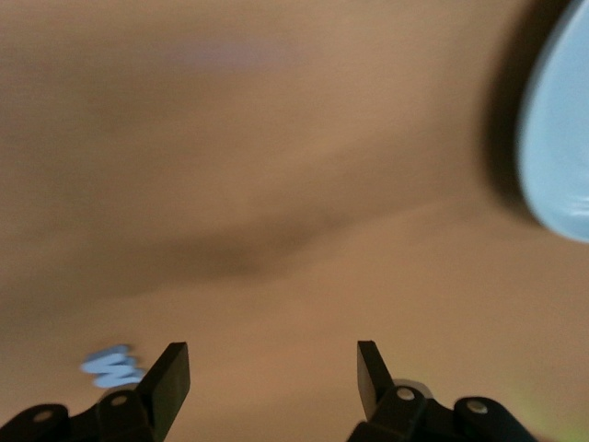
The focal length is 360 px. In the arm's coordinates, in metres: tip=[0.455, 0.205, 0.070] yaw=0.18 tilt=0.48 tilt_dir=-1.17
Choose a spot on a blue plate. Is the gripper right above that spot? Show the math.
Blue plate: pixel (553, 137)
Where the gripper would land: (264, 253)
Offset right in the picture ~ 0.165 m
Offset up in the picture ~ 0.070 m
Picture right, in the arm's axes = (cos(yaw), sin(yaw)) = (cos(0.18), sin(0.18)) = (0.984, 0.179)
Picture up, in the arm's axes = (-sin(yaw), cos(yaw)) = (-0.179, 0.984)
Move = offset right * picture right + offset up * picture up = 0.165 * (0.984, 0.179) + 0.070 * (-0.179, 0.984) = (0.150, 0.098) m
Target = tip + move = (0.455, 0.205) + (0.150, 0.098) = (0.605, 0.303) m
Distance to move = sqrt(0.150**2 + 0.098**2) = 0.179 m
Lined up (within 0.02 m)? 0.179 >= 0.02, so no
